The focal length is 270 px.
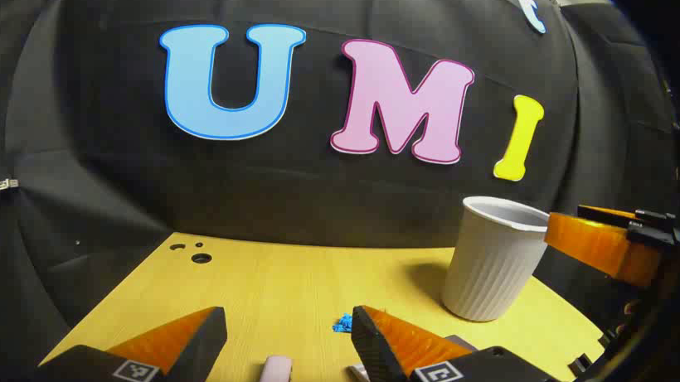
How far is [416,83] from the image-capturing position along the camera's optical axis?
0.554m

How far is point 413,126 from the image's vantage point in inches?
23.85

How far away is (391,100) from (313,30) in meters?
0.244

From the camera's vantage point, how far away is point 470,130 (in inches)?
24.74

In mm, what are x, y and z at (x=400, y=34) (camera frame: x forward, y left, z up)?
(492, -158, 394)

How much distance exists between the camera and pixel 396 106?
0.576 m

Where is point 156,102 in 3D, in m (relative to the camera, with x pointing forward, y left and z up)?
(0.461, 0.402, 0.234)

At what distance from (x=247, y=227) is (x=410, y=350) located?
2.063 feet

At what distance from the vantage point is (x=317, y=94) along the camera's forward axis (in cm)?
53.7

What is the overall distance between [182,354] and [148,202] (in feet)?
2.143

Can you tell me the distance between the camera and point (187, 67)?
43.6cm

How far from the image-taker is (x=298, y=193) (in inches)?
25.18

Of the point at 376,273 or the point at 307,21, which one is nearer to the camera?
the point at 307,21

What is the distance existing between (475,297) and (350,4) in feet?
2.381

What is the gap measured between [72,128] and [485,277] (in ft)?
3.408

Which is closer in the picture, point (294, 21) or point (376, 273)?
point (294, 21)

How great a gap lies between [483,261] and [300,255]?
459mm

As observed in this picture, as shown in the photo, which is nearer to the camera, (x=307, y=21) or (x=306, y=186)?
(x=307, y=21)

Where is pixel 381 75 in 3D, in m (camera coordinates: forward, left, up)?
(0.535, -0.104, 0.286)

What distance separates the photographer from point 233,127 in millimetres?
526

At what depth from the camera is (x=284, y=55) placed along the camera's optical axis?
0.475 meters
